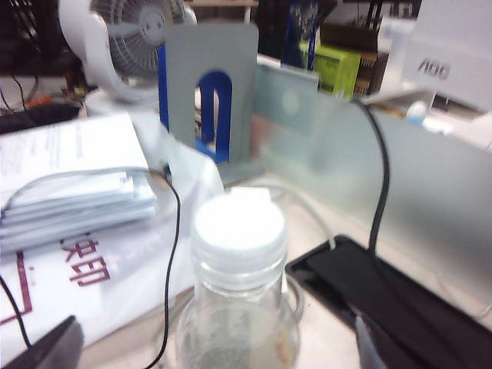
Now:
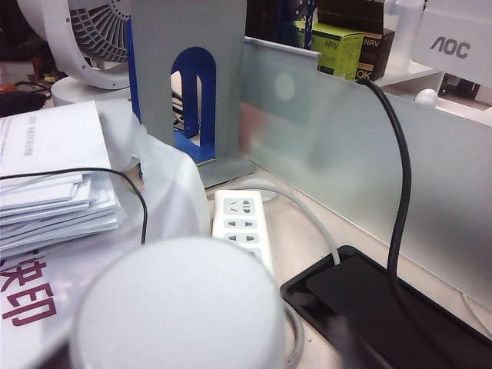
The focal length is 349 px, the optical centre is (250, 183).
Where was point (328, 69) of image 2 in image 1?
[329, 86]
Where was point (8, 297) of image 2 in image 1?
[72, 266]
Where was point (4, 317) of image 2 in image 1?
[70, 280]
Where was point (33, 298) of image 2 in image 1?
[91, 267]
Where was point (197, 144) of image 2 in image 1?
[214, 149]
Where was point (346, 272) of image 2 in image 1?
[340, 254]
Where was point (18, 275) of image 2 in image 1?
[77, 250]
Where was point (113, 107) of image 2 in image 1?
[143, 118]
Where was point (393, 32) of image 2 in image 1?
[387, 54]
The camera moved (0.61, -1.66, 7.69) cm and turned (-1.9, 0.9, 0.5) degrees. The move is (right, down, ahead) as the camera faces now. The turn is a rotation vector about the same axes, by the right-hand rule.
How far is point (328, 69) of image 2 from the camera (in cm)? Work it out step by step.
Match in image 1: (329, 86)
Lens distortion: small
Corrected for the turn = (329, 86) rotated by (1.9, -0.9, -0.5) degrees = (323, 73)
Parallax in x = 323 − 328 = -5 px, too small to triangulate
Estimated depth ≈ 62.4 cm
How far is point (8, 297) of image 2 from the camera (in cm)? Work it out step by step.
Match in image 1: (72, 266)
Lens distortion: small
Corrected for the turn = (72, 266) rotated by (1.9, -0.9, -0.5) degrees = (67, 256)
Parallax in x = 67 − 8 = 59 px
Pixels from centre = 67 − 250 = -183 px
Depth = (focal length × move right − pixels from centre × move ahead) ÷ parallax = (349 × 0.61 − (-183) × 7.69) ÷ 59 = (212.89 − (-1407.27)) ÷ 59 = 1620.16 ÷ 59 = 27.5 cm
